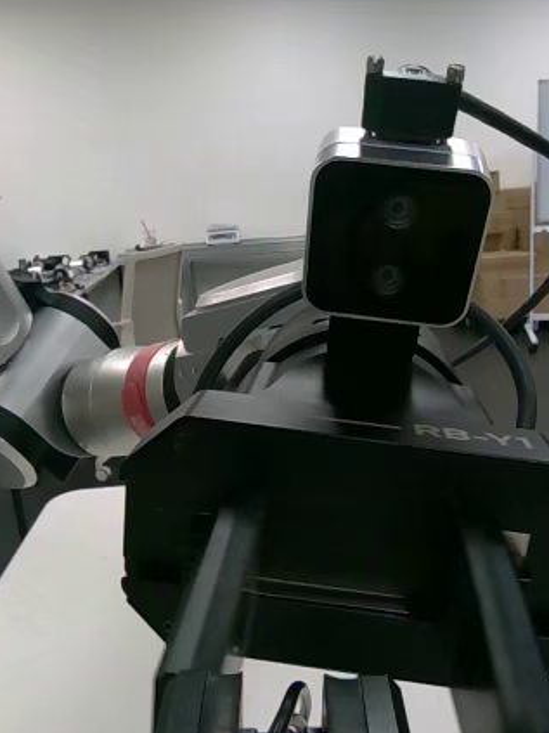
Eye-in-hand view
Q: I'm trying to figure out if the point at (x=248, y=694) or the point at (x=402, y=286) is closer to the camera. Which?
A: point at (x=402, y=286)
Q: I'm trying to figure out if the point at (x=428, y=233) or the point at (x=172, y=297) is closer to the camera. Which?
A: point at (x=428, y=233)
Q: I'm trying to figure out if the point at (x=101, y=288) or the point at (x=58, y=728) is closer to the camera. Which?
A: point at (x=58, y=728)
